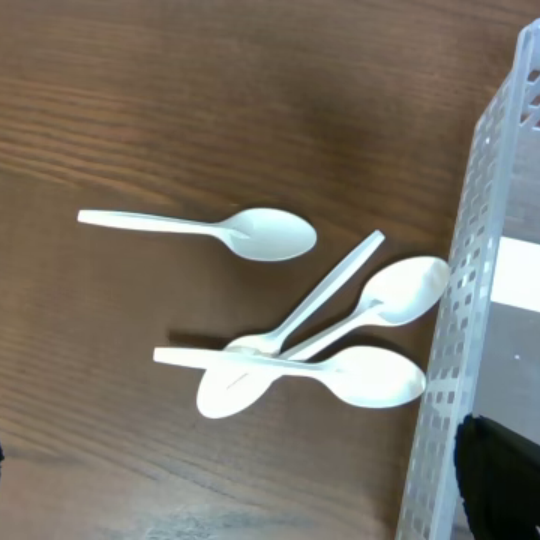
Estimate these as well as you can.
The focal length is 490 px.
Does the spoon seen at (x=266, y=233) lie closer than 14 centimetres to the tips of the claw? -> no
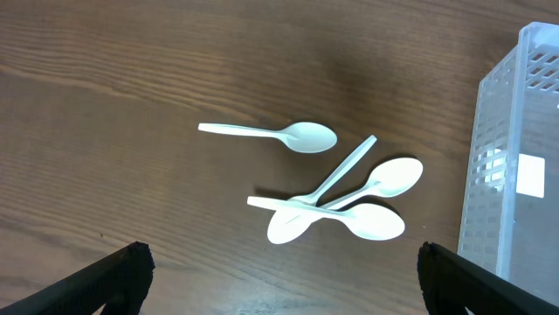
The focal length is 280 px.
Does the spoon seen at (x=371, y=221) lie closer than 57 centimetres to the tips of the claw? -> yes
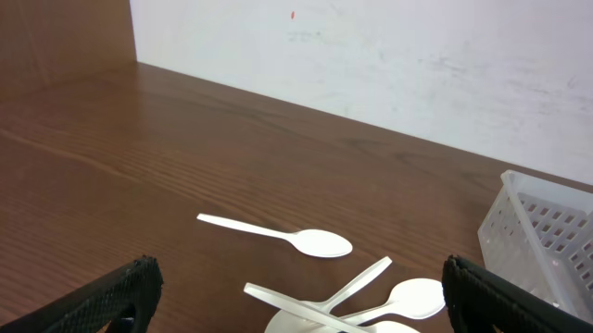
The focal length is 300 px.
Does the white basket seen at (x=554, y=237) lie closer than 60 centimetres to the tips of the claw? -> yes
